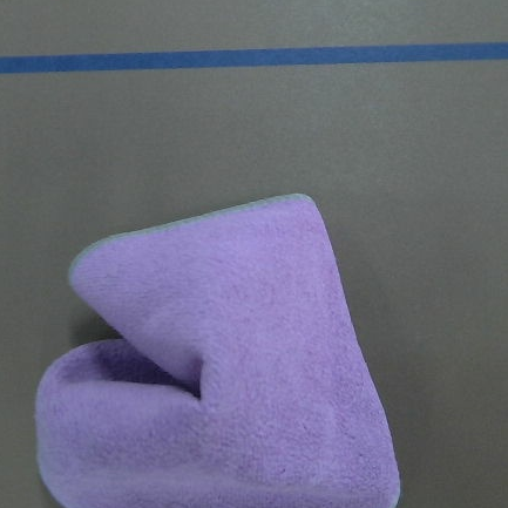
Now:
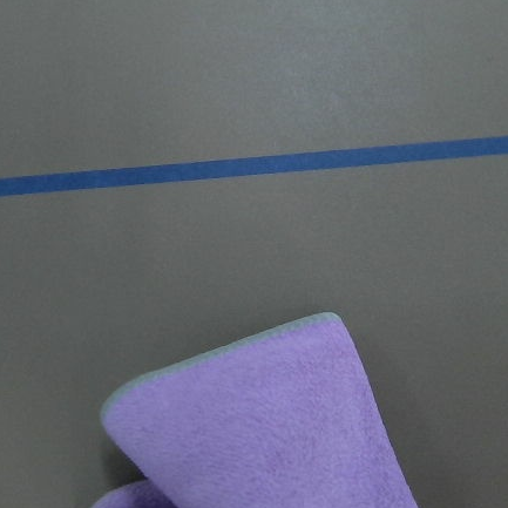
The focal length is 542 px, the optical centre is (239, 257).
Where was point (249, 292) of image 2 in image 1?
[226, 177]
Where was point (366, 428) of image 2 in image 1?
[329, 299]
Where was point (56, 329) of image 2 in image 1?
[35, 201]
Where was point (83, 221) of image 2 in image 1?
[69, 101]
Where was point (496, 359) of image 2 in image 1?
[466, 253]
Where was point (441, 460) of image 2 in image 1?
[404, 345]
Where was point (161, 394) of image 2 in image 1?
[128, 248]
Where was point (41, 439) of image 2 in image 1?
[13, 303]
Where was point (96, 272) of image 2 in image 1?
[78, 150]
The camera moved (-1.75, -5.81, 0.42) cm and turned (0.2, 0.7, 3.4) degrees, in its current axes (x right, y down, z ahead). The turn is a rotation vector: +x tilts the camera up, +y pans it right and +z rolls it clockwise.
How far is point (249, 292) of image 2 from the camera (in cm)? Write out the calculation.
In image 1: (226, 177)
Lens distortion: small
With the camera's turn undone = (226, 177) rotated by (-0.2, -0.7, -3.4) degrees = (215, 180)
Disparity in y = 180 − 292 = -112 px
Pixels from centre = 180 − 257 = -77 px
Depth = (focal length × move down − pixels from centre × move ahead) / disparity = (542 × (-5.81) − (-77) × 0.42) / (-112) = (-3149.02 − (-32.34)) / (-112) = -3116.68 / (-112) = 27.8 cm
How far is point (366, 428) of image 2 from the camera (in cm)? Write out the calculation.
In image 1: (329, 299)
Lens distortion: small
With the camera's turn undone = (329, 299) rotated by (-0.2, -0.7, -3.4) degrees = (325, 296)
Disparity in y = 296 − 428 = -132 px
Pixels from centre = 296 − 257 = 39 px
Depth = (focal length × move down − pixels from centre × move ahead) / disparity = (542 × (-5.81) − 39 × 0.42) / (-132) = (-3149.02 − 16.38) / (-132) = -3165.4 / (-132) = 24.0 cm
